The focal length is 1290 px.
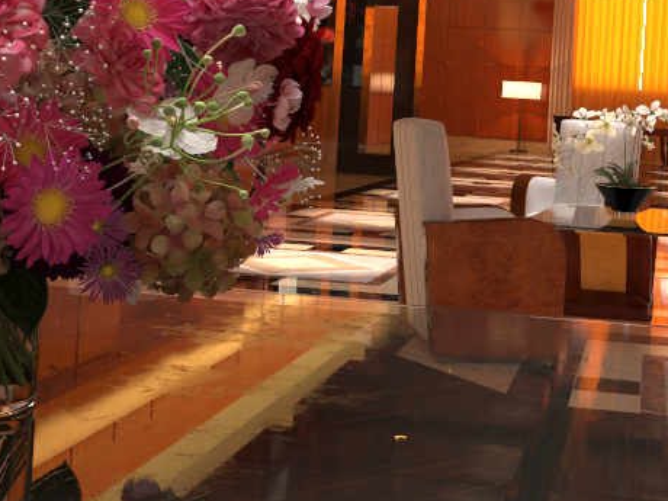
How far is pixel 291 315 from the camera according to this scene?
178 centimetres

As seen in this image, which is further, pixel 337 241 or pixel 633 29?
pixel 633 29

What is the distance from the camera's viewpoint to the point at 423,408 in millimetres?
1288

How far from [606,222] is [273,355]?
16.2 ft

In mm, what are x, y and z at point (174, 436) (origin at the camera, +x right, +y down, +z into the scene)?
(-136, 159, 1158)

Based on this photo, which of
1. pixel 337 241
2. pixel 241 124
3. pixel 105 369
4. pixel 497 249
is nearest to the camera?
pixel 241 124

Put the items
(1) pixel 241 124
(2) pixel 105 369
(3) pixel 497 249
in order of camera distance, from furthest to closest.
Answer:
(3) pixel 497 249
(2) pixel 105 369
(1) pixel 241 124

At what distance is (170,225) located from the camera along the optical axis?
1046 millimetres

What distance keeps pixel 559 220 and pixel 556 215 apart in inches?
9.6

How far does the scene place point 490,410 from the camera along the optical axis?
1.29 m

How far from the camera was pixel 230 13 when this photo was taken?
1.04 metres

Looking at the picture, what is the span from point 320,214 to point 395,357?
9.67 metres

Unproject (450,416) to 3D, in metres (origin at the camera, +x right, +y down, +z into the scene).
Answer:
(0.11, 0.16, 1.26)

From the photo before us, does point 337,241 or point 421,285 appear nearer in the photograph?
point 421,285

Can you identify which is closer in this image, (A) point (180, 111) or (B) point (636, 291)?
(A) point (180, 111)

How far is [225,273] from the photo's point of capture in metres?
1.09

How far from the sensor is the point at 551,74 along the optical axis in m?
27.3

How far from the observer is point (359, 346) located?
62.5 inches

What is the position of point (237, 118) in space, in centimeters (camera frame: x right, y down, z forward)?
(-8, -11, 111)

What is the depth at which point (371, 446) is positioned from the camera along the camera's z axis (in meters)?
1.15

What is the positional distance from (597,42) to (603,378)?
1047 inches

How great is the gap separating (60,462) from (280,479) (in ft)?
0.58

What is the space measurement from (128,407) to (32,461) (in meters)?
0.19
